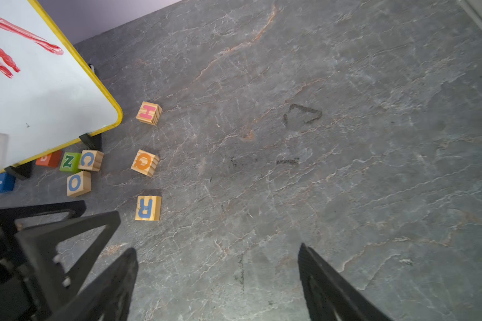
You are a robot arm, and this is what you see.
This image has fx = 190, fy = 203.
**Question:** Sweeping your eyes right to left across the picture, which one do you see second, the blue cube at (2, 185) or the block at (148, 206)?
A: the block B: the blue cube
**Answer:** B

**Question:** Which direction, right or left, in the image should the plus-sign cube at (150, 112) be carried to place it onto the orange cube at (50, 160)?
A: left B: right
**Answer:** A

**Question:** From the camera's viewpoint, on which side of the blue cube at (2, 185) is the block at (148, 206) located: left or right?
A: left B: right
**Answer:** B

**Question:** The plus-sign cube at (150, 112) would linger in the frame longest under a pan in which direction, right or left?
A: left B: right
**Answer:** A

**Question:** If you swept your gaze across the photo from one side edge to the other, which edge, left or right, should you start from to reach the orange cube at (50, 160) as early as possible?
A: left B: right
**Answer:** A

